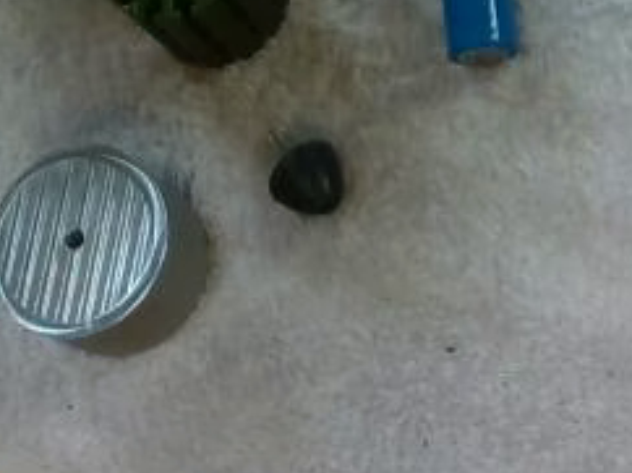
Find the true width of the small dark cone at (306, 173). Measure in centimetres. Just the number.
1.9
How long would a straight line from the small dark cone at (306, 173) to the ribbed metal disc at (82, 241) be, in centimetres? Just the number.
5.8
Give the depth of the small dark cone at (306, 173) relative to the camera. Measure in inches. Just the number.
15.7
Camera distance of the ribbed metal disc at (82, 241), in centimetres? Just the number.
39.4
